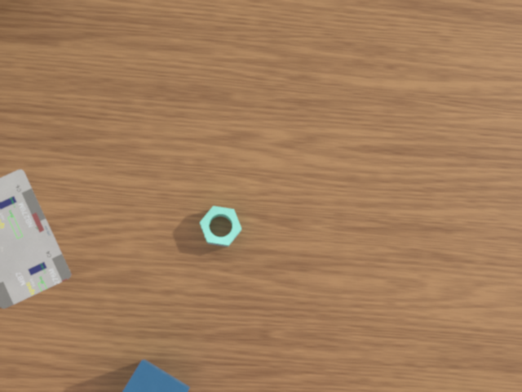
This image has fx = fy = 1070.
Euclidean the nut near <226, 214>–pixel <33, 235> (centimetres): 14
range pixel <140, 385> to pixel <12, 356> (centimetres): 10
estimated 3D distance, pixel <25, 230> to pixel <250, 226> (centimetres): 16
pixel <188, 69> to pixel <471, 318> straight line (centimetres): 27
